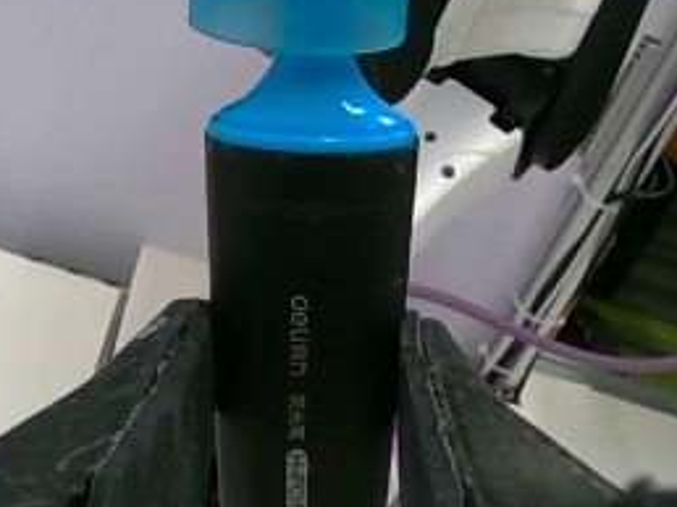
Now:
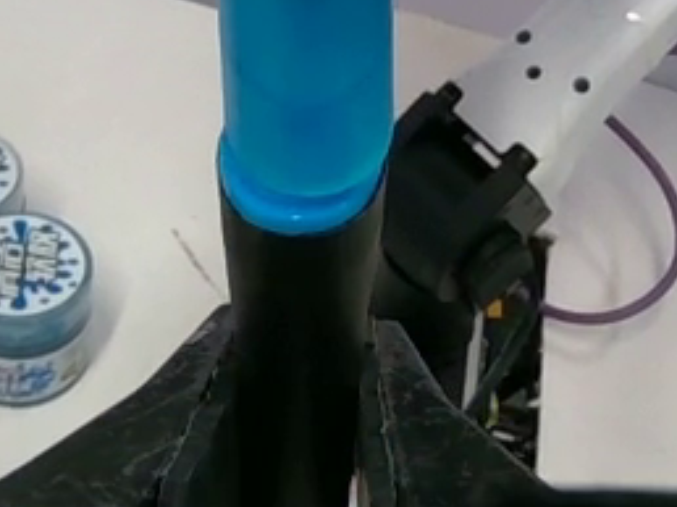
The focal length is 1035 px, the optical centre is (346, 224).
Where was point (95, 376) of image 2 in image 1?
out of view
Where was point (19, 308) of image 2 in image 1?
out of view
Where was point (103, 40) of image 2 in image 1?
out of view
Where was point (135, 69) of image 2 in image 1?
out of view
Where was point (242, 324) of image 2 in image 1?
on the gripper
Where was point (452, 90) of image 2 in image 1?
hidden
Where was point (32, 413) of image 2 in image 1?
out of view
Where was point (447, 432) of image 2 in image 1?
on the gripper
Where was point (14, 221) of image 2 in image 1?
out of view
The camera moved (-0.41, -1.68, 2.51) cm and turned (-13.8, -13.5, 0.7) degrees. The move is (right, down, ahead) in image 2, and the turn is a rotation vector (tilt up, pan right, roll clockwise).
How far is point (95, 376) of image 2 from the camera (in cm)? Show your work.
Same point in image 1: out of view, so can't triangulate
Estimated depth ≈ 51.4 cm
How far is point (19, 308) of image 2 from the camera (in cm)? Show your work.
Same point in image 1: out of view, so can't triangulate
Estimated depth ≈ 44.8 cm
